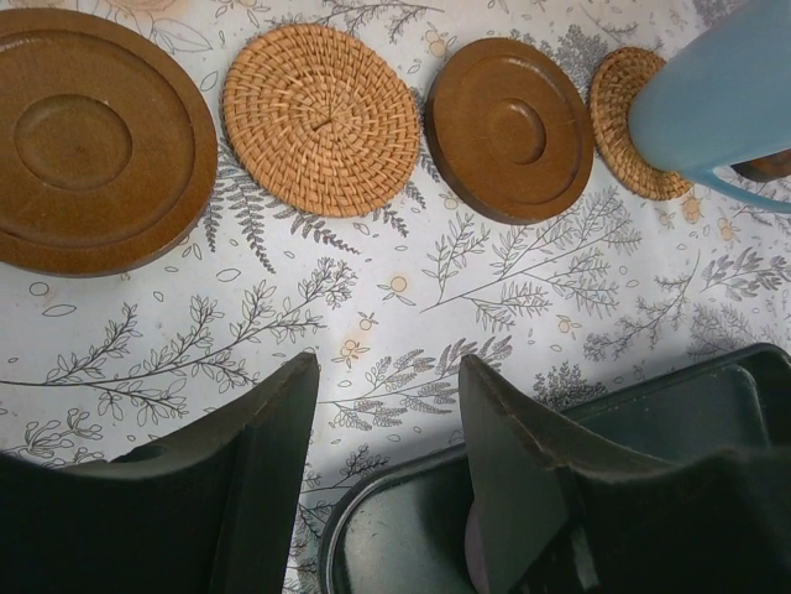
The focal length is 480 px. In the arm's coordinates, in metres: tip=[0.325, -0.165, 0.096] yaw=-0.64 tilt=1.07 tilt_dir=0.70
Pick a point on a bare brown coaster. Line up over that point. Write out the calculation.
Bare brown coaster: at (323, 124)
Where the gripper would land: (320, 368)
Offset right in the picture ≈ -0.003 m
Offset up in the picture ≈ 0.118 m
Picture right, in the arm's axes = (cos(yaw), sin(yaw)) = (cos(-0.64), sin(-0.64)) = (0.802, -0.597)
Picture up, in the arm's axes = (-sin(yaw), cos(yaw)) = (0.597, 0.802)
Move = offset right × picture right + offset up × picture up = -0.003 × (0.802, -0.597) + 0.118 × (0.597, 0.802) = (0.068, 0.096) m
Goal = tip + move = (0.325, -0.165) + (0.068, 0.096) = (0.393, -0.069) m
Distance to move = √(0.068² + 0.096²) = 0.118 m
Lined up already (within 0.02 m)? 0.118 ≥ 0.02, so no
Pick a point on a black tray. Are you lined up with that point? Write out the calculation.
Black tray: at (393, 532)
Where the gripper would land: (320, 368)
Offset right in the picture ≈ 0.037 m
Offset up in the picture ≈ -0.078 m
Picture right, in the arm's axes = (cos(yaw), sin(yaw)) = (cos(-0.64), sin(-0.64)) = (0.802, -0.597)
Picture up, in the arm's axes = (-sin(yaw), cos(yaw)) = (0.597, 0.802)
Move = offset right × picture right + offset up × picture up = 0.037 × (0.802, -0.597) + (-0.078) × (0.597, 0.802) = (-0.017, -0.085) m
Goal = tip + move = (0.325, -0.165) + (-0.017, -0.085) = (0.308, -0.250) m
Distance to move = √((-0.017)² + (-0.085)²) = 0.087 m
Lined up (within 0.02 m)? 0.087 ≥ 0.02, so no
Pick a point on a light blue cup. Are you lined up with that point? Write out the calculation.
Light blue cup: at (714, 108)
Where the gripper would land: (320, 368)
Offset right in the picture ≈ 0.193 m
Offset up in the picture ≈ 0.138 m
Picture right, in the arm's axes = (cos(yaw), sin(yaw)) = (cos(-0.64), sin(-0.64)) = (0.802, -0.597)
Picture up, in the arm's axes = (-sin(yaw), cos(yaw)) = (0.597, 0.802)
Move = offset right × picture right + offset up × picture up = 0.193 × (0.802, -0.597) + 0.138 × (0.597, 0.802) = (0.237, -0.005) m
Goal = tip + move = (0.325, -0.165) + (0.237, -0.005) = (0.562, -0.170) m
Distance to move = √(0.237² + (-0.005)²) = 0.237 m
Lined up (within 0.02 m)? 0.237 ≥ 0.02, so no
